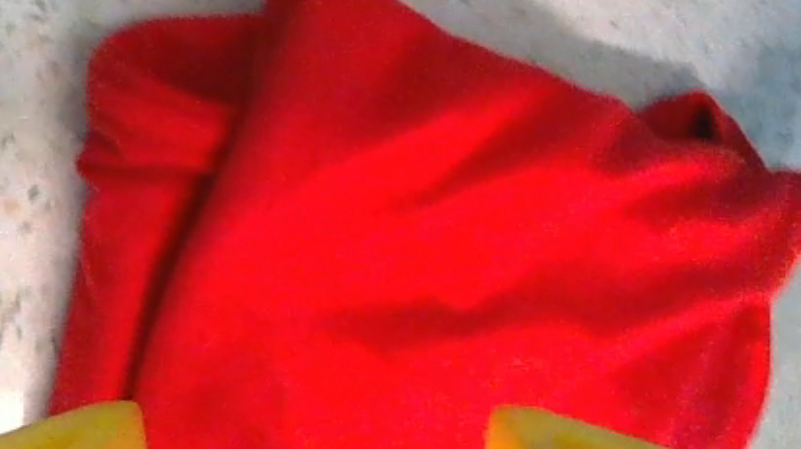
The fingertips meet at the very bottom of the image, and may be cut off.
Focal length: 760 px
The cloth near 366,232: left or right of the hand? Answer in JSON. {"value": "right"}
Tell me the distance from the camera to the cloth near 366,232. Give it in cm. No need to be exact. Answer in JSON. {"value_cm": 15}
